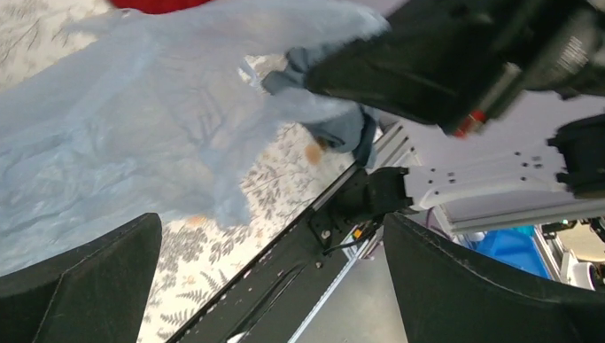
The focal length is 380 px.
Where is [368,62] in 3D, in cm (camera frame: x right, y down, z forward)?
(3.3, -5.6, 19.7)

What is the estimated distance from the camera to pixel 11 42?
0.406m

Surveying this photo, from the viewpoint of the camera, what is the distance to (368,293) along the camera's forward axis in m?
0.692

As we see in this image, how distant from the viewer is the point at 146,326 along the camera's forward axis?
16.89 inches

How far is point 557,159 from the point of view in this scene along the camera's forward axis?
488 millimetres

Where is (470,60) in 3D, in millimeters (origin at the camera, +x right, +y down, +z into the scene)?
(85, -56, 198)

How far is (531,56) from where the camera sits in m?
0.190

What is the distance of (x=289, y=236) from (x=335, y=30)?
0.449 m

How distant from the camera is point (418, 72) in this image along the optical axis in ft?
0.668

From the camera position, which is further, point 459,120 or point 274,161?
point 274,161

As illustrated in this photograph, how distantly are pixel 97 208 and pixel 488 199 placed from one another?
80.4 cm

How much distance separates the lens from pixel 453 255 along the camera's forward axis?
0.327 feet

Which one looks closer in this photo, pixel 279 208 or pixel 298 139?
pixel 279 208

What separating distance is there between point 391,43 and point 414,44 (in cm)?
1.1

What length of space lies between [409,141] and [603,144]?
1.580ft

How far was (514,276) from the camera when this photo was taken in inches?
3.37

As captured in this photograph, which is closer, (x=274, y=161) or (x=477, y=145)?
(x=274, y=161)

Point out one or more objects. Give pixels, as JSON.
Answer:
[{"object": "bag", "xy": [105, 128]}]
